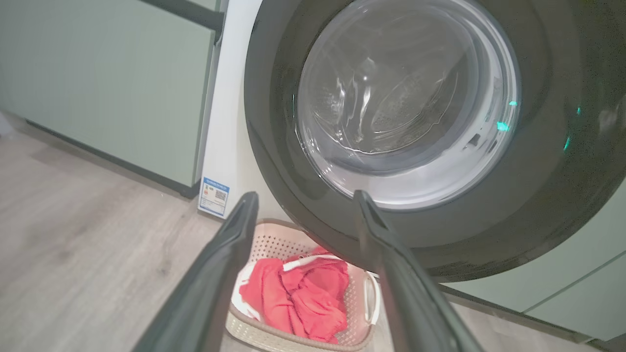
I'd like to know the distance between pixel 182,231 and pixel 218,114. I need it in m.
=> 0.34
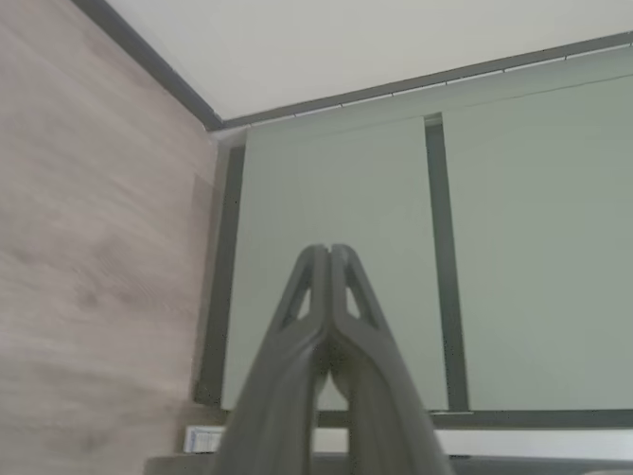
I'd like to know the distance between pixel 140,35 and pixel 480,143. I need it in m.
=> 0.62
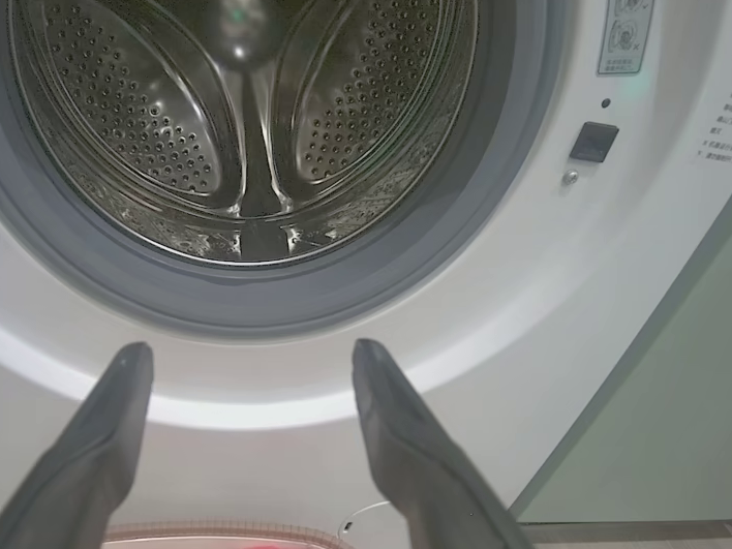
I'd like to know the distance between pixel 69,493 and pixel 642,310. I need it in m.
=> 0.42
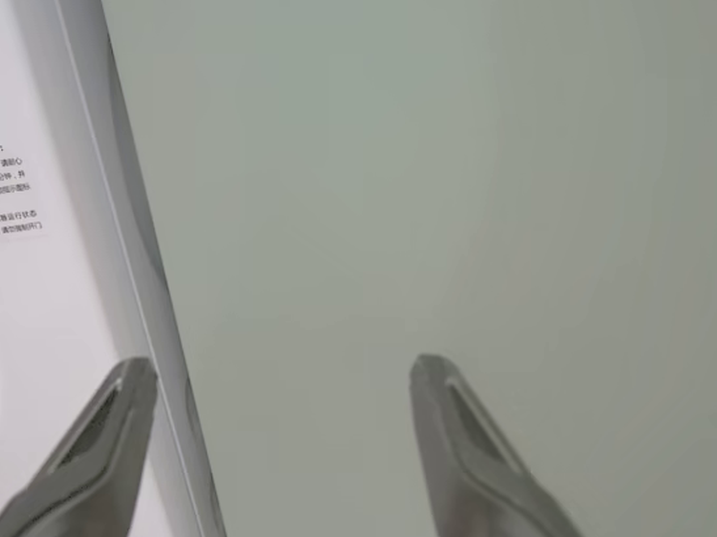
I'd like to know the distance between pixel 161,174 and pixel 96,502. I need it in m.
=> 0.28
